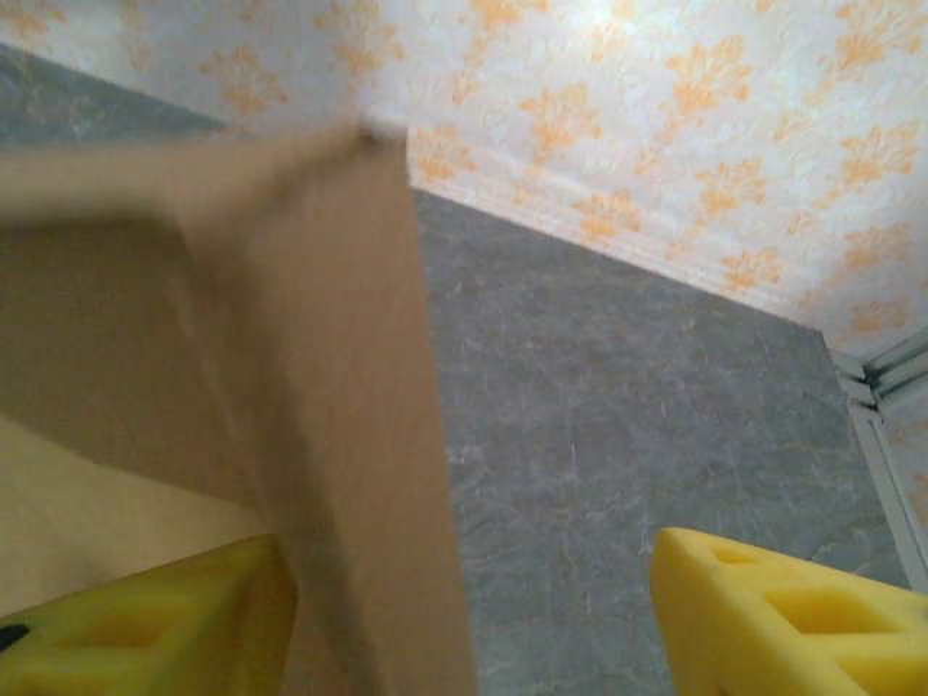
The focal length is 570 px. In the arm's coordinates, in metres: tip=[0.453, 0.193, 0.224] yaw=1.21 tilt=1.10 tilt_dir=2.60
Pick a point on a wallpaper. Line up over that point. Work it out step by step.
Wallpaper: pixel (730, 145)
Spot straight below the gripper: (321, 674)
Error right in the picture ≈ 0.223 m
Error up in the picture ≈ 0.318 m
Picture right, in the arm's axes = (cos(yaw), sin(yaw)) = (cos(1.21), sin(1.21)) = (0.353, 0.936)
Picture up, in the arm's axes = (-sin(yaw), cos(yaw)) = (-0.936, 0.353)
Move = error right × picture right + error up × picture up = 0.223 × (0.353, 0.936) + 0.318 × (-0.936, 0.353) = (-0.219, 0.321) m
New position = tip + move = (0.453, 0.193) + (-0.219, 0.321) = (0.234, 0.514) m
Length of the move = √((-0.219)² + 0.321²) = 0.389 m
Lined up before the move (within 0.02 m)? 0.389 ≥ 0.02, so no
